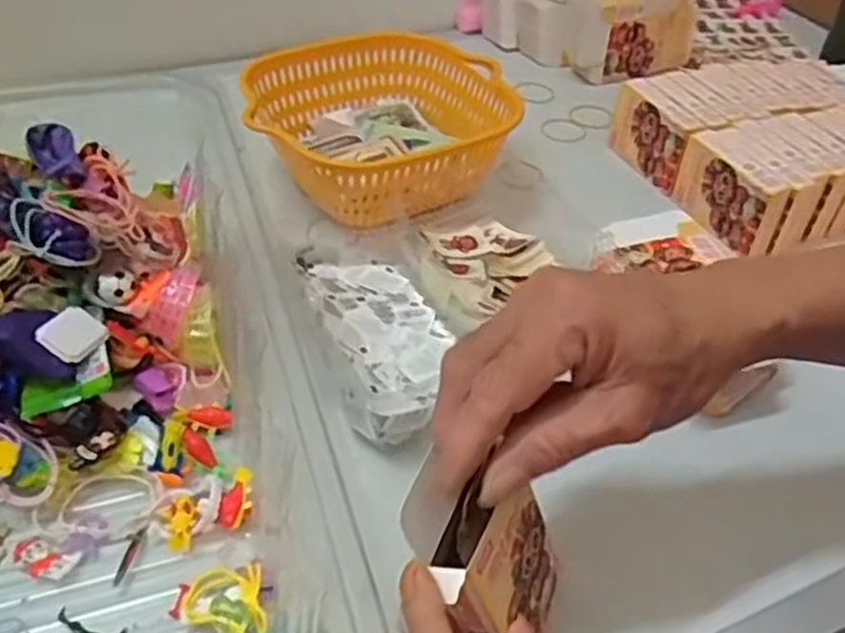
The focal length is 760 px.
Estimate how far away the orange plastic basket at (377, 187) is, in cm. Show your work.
Opposite edges: (241, 117), (523, 117)
Real size ≈ 23.7 cm
Apparent size = 523 - 241 = 282 px
Depth = focal length · real size / apparent size = 760 · 23.7 / 282 = 63.9 cm
